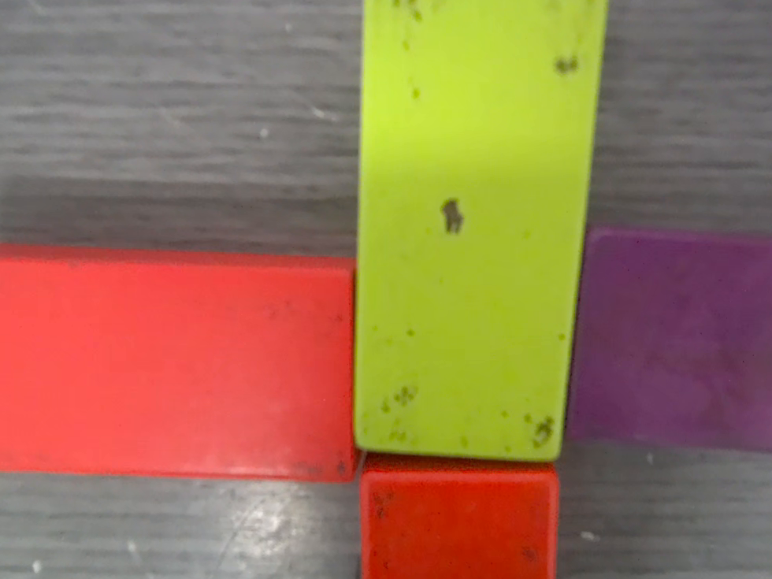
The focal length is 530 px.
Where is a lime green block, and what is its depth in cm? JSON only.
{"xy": [482, 36], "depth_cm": 6.4}
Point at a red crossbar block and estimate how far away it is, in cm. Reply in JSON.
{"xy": [104, 361], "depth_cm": 7.4}
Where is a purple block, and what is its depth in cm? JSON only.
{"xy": [760, 345], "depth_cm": 7.3}
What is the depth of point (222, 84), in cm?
7.9
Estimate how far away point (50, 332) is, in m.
0.073
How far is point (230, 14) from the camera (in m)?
0.077
